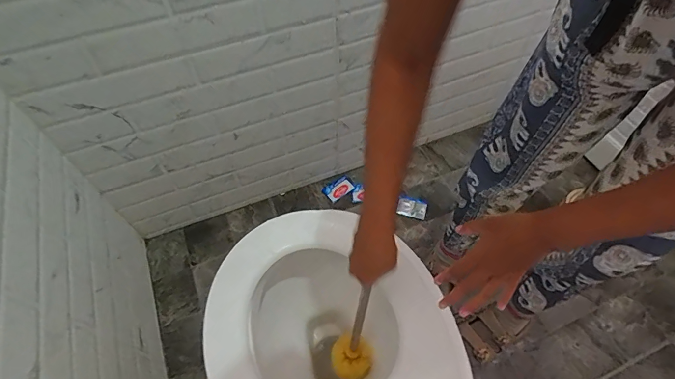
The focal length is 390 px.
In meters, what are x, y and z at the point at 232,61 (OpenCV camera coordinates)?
(-0.205, -0.251, 0.758)

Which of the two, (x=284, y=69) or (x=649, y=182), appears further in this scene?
(x=284, y=69)

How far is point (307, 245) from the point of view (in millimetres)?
679

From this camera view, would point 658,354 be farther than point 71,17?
Yes

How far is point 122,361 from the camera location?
71.1 cm

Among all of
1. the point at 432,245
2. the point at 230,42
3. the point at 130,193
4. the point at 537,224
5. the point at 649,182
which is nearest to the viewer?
the point at 649,182

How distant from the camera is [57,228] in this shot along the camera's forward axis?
0.652 meters

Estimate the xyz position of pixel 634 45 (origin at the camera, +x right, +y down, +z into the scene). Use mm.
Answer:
(324, -157, 422)

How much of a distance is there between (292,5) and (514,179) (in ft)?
1.711

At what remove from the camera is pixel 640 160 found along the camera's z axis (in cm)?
52.2

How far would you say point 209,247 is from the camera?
108.3cm

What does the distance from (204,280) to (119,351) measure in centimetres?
32.6

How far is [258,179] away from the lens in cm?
107.8

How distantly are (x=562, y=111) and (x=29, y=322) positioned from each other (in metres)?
0.773

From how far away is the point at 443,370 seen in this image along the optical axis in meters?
0.567

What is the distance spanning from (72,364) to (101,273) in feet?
0.688

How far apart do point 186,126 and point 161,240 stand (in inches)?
16.12

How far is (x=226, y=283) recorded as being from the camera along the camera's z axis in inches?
24.48

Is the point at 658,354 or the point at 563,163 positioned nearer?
the point at 563,163

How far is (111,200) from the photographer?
35.80 inches

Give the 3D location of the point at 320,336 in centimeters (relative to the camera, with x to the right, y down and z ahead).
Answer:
(-3.7, 32.2, 84.9)

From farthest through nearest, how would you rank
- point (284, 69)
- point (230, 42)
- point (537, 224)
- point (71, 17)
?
1. point (284, 69)
2. point (230, 42)
3. point (71, 17)
4. point (537, 224)

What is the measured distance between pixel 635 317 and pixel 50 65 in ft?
4.591
